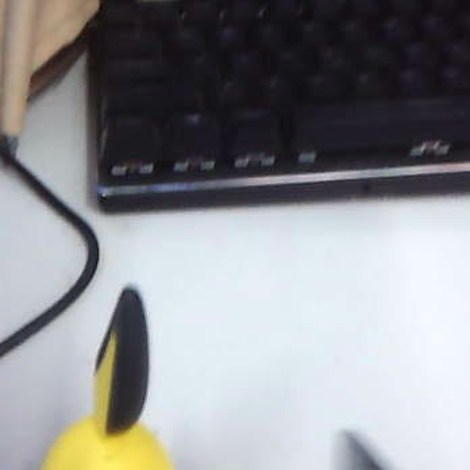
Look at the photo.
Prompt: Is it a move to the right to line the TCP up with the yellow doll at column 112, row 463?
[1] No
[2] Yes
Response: [1] No

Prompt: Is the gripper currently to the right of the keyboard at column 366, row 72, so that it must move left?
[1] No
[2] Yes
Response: [1] No

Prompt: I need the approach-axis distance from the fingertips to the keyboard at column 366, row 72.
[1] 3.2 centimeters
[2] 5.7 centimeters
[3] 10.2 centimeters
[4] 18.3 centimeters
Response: [4] 18.3 centimeters

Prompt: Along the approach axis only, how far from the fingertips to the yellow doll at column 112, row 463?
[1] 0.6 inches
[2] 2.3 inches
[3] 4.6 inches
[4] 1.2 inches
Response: [1] 0.6 inches

